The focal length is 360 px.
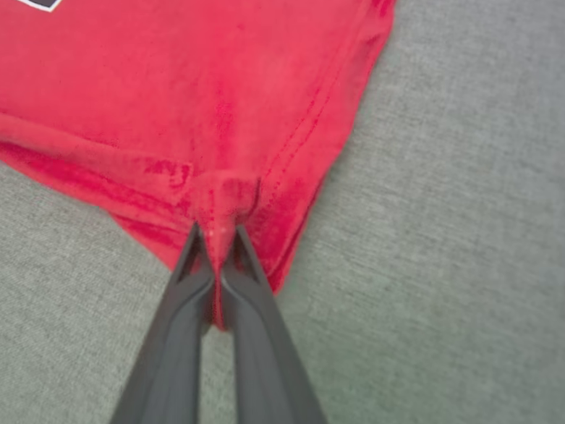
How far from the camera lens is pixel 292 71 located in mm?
148

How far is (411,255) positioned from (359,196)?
0.084 feet

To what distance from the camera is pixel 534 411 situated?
0.381 feet

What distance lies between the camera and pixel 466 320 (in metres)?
0.123

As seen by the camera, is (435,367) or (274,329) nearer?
(274,329)

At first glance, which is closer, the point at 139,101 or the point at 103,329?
the point at 103,329

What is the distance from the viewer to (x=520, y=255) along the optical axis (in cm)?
13.0

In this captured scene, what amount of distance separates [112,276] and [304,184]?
76mm

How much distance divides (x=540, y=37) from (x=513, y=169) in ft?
0.221

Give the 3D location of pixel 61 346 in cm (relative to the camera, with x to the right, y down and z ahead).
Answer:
(-7.6, 4.7, 11.0)

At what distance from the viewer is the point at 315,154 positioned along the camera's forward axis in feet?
0.443

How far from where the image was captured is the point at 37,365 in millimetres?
108

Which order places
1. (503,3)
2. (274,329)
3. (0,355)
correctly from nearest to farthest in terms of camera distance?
(274,329)
(0,355)
(503,3)

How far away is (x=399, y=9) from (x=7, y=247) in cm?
19.1

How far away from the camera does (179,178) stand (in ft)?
0.426

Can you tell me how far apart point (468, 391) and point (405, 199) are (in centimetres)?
6.2

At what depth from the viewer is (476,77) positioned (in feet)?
0.501

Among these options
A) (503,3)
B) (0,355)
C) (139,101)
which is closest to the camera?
(0,355)

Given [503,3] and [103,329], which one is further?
[503,3]

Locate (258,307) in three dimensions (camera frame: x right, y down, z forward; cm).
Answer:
(-0.5, 1.9, 7.2)

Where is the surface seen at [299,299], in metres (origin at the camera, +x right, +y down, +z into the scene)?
(0.005, 0.028, 0.120)

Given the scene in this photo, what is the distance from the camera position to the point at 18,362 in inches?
4.23

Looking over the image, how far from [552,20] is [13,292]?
24.7 cm
